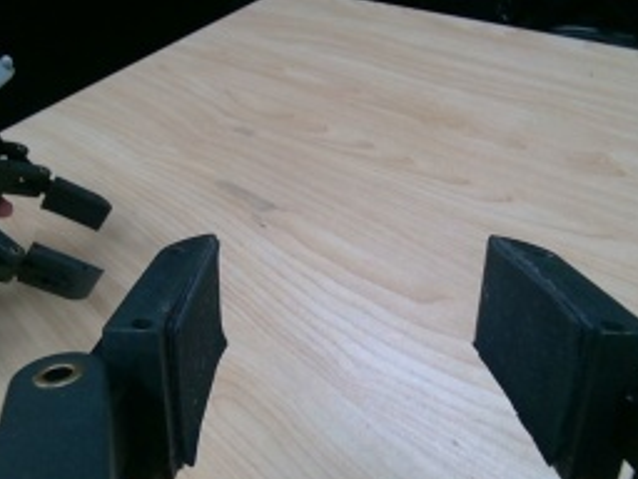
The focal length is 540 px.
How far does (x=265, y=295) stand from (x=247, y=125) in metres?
0.20

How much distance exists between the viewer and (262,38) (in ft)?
1.97

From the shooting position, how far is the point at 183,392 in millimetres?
76

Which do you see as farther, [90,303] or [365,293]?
[90,303]

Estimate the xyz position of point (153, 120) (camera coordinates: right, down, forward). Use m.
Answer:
(-0.155, -0.110, 0.504)

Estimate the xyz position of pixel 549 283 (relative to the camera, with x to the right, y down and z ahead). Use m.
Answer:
(0.036, 0.007, 0.085)

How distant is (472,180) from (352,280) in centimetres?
11.9

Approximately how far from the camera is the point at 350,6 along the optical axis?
0.64m

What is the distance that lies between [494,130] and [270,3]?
380 millimetres

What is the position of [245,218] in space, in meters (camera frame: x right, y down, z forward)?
(-0.052, -0.015, 0.383)

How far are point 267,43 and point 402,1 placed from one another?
1.03 metres

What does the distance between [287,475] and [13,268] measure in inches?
6.91

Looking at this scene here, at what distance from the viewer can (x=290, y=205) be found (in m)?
0.39

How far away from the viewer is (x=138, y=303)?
0.259ft

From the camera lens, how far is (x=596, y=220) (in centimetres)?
33.3

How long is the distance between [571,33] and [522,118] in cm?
162.1

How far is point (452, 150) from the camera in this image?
1.332 ft

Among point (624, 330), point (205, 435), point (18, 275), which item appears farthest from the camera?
point (18, 275)

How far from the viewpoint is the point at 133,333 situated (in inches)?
2.80

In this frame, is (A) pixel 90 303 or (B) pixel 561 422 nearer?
(B) pixel 561 422

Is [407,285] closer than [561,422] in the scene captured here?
No

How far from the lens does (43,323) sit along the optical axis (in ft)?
1.10

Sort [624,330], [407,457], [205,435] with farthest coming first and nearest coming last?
[205,435] → [407,457] → [624,330]
